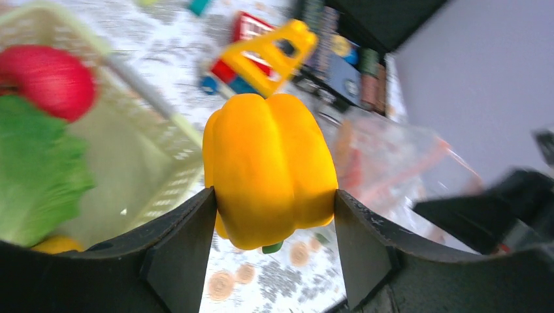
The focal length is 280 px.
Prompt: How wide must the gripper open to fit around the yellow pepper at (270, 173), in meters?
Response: 0.065m

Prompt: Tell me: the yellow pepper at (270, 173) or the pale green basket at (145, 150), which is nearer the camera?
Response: The yellow pepper

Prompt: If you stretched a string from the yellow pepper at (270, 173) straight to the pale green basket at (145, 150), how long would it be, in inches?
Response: 10.7in

